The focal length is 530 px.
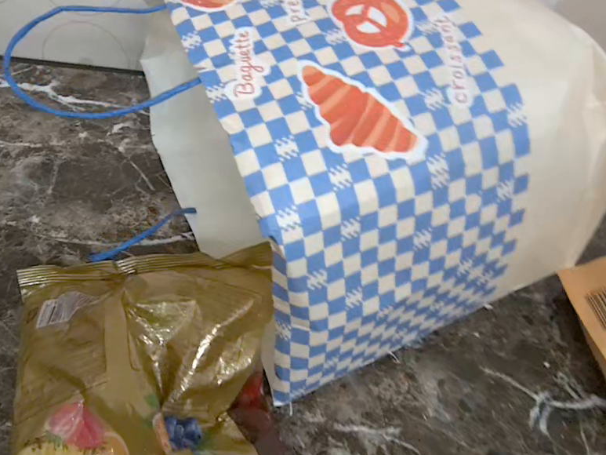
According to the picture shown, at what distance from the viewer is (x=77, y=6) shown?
20.99 inches

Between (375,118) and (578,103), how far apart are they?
144 millimetres

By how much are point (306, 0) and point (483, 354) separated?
29.5cm

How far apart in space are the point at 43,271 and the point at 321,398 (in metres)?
0.227

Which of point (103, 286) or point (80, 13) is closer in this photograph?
point (103, 286)

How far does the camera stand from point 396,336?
39.7 centimetres

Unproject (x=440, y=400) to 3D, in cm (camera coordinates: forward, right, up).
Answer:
(42.8, 9.8, -11.8)

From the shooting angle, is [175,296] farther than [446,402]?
No

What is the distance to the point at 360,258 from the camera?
1.045ft

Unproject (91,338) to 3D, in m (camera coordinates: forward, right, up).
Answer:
(0.315, -0.133, -0.064)

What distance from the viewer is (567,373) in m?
0.470

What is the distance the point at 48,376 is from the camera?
0.319m

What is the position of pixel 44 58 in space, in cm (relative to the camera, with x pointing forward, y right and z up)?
(57.3, -30.9, 18.9)

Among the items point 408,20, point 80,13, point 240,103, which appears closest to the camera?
point 240,103

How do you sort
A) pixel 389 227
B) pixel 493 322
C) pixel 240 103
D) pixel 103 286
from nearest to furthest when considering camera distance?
pixel 240 103
pixel 389 227
pixel 103 286
pixel 493 322

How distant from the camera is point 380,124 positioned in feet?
1.009

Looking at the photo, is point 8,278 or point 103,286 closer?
point 103,286

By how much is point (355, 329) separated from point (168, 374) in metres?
0.120

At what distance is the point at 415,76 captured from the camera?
321 millimetres

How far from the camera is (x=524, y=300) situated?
503 millimetres

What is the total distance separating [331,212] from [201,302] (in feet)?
0.335

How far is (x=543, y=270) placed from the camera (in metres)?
0.442

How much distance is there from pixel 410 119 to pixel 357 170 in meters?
0.044
